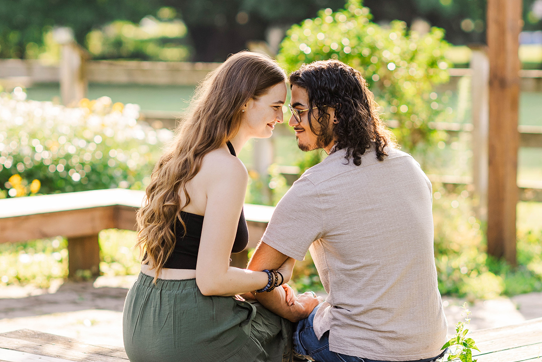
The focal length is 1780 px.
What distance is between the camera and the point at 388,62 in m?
12.9

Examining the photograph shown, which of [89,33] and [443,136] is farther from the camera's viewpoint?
[89,33]

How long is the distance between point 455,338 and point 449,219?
823 cm

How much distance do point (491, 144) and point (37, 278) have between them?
10.9 ft

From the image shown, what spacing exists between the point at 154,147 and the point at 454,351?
12507 millimetres

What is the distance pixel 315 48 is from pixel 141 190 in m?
2.78

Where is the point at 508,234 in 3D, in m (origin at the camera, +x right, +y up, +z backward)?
(1.71, -0.39, -12.80)

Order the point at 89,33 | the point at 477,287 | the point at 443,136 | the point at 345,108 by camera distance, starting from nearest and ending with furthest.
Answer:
the point at 345,108 < the point at 477,287 < the point at 443,136 < the point at 89,33

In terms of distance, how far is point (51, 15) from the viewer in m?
63.5

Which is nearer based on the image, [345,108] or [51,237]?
[345,108]

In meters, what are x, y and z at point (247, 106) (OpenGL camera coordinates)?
(-0.07, 0.23, -5.41)

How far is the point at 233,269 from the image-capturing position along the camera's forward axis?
5217 mm

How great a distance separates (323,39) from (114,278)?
7.43ft

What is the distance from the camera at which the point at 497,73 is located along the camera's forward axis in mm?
12351

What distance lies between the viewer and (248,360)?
17.8 ft

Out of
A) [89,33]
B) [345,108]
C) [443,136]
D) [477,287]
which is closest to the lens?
[345,108]

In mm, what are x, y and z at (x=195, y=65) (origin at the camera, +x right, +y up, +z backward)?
(-790, 1206, -18593)

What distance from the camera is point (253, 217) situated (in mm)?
10447

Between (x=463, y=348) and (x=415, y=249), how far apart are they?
46 cm

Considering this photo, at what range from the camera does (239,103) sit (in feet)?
17.5

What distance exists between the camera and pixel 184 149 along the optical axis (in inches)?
212

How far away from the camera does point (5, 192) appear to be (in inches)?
575

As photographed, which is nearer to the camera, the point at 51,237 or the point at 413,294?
the point at 413,294
